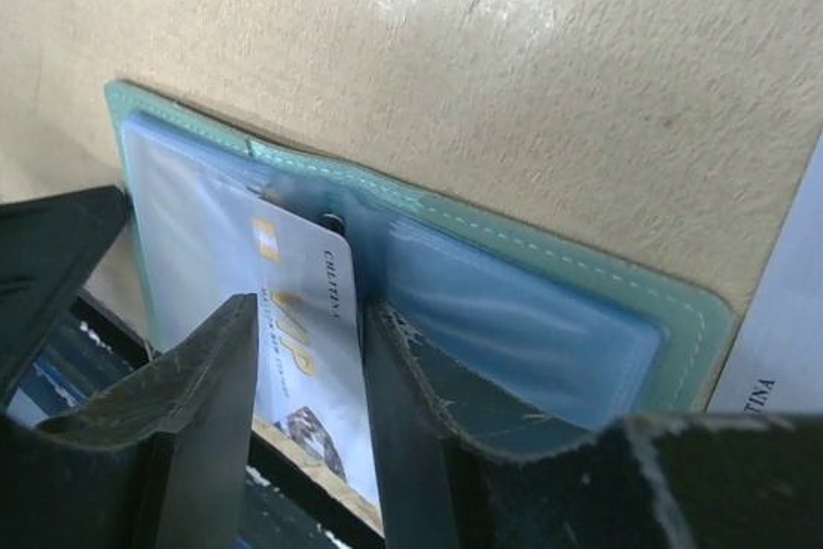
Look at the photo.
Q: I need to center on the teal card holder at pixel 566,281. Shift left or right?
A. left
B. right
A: B
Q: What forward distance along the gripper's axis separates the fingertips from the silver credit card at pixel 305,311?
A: 8 millimetres.
